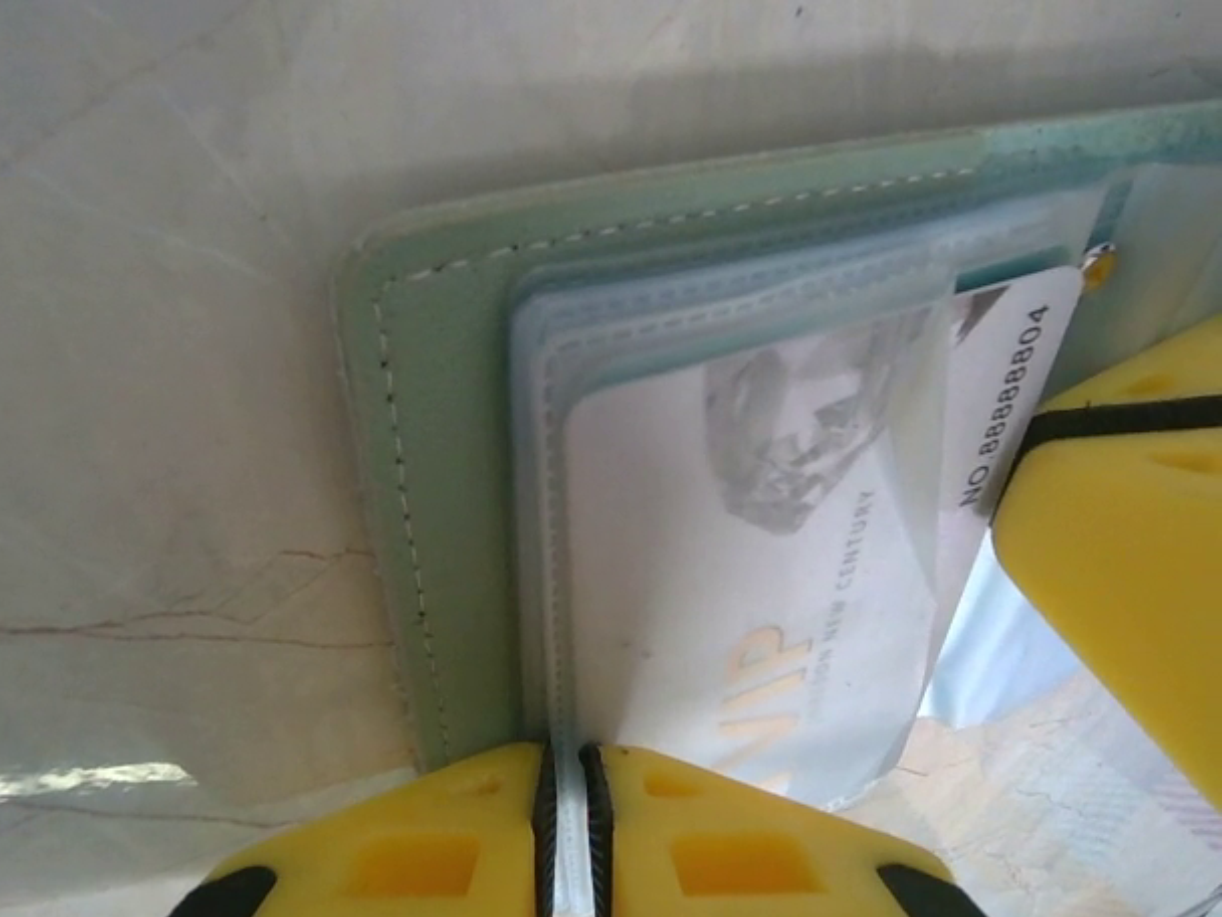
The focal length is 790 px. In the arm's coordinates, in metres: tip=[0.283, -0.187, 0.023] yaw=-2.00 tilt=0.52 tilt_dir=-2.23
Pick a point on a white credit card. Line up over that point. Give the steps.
White credit card: at (740, 584)
Going straight down, the gripper lands at: (574, 784)
Offset right in the picture ≈ 0.019 m
Offset up in the picture ≈ 0.025 m
Picture right, in the arm's axes = (cos(yaw), sin(yaw)) = (cos(-2.00), sin(-2.00)) = (-0.416, -0.909)
Picture up, in the arm's axes = (-sin(yaw), cos(yaw)) = (0.909, -0.416)
Move = offset right × picture right + offset up × picture up = 0.019 × (-0.416, -0.909) + 0.025 × (0.909, -0.416) = (0.015, -0.028) m
Goal = tip + move = (0.283, -0.187) + (0.015, -0.028) = (0.298, -0.215) m
Length of the move = √(0.015² + (-0.028)²) = 0.032 m
Already lined up (within 0.02 m)? 0.032 ≥ 0.02, so no
